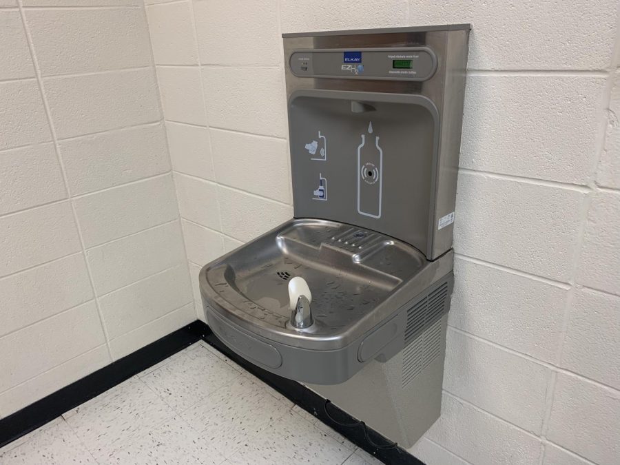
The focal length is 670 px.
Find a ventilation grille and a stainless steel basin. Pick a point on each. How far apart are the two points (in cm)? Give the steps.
Ventilation grille: pixel (423, 333), depth ≈ 158.4 cm
Stainless steel basin: pixel (330, 275), depth ≈ 160.6 cm
Difference in the image plane ≈ 25.8 cm
Depth difference = 160.6 - 158.4 = 2.2 cm
Distance = √(difference in the image plane² + depth difference²) = √(25.8² + 2.2²) = 25.9 cm
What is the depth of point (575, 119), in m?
1.320
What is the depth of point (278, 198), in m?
1.997
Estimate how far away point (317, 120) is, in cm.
167.8
